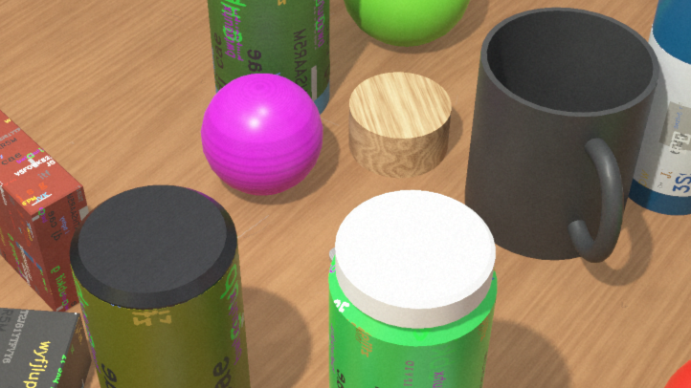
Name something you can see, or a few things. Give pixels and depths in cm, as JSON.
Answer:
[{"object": "ball", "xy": [261, 134], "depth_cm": 58.4}, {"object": "jar", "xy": [410, 309], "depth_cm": 39.4}, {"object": "can", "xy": [164, 305], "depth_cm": 42.3}, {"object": "cylinder", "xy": [399, 124], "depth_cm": 62.8}]

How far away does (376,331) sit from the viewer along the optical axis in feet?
1.335

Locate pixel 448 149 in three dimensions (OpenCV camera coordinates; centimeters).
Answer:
(6.0, -2.6, 65.9)

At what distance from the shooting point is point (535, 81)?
0.620 meters

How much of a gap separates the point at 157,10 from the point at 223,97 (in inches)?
7.27

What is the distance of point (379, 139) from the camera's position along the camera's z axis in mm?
624

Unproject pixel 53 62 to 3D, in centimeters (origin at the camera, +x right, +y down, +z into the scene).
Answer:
(-18.6, -8.4, 71.5)

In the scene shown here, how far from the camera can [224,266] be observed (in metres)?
0.435

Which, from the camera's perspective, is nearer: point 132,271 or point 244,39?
point 132,271

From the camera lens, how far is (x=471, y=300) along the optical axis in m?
0.402

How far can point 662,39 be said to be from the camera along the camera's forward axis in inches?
22.03

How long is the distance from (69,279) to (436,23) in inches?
10.85

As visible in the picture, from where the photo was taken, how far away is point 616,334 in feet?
1.852

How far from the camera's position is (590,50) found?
599mm

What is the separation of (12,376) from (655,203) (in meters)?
0.347

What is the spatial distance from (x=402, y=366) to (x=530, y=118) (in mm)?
172

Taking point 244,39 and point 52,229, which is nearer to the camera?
point 52,229
